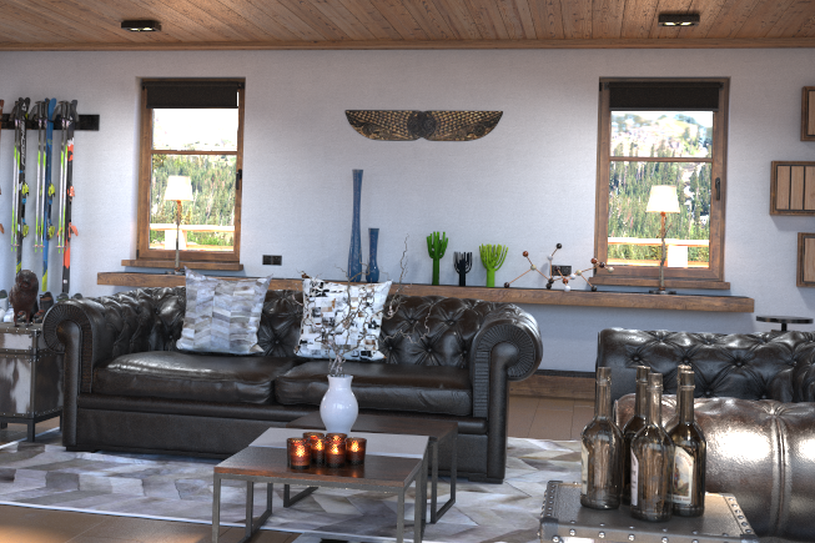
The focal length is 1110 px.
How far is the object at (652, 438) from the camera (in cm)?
219.5
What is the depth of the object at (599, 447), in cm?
227.9
